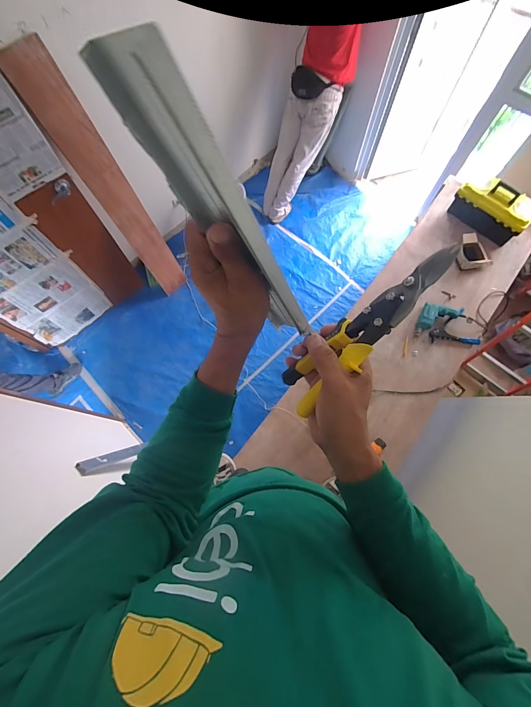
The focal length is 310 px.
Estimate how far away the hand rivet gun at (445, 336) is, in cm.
164.1
